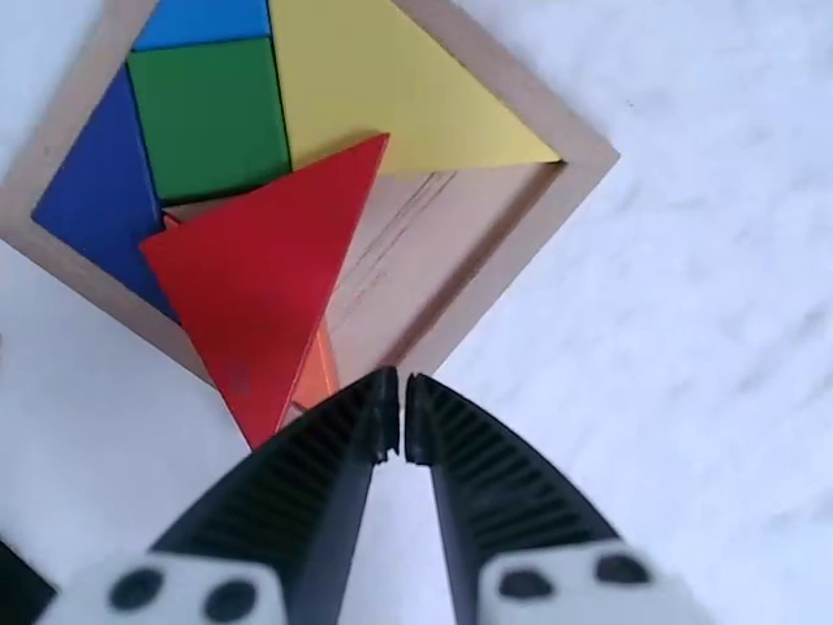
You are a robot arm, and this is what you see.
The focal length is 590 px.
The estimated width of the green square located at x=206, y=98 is 0.035 m.
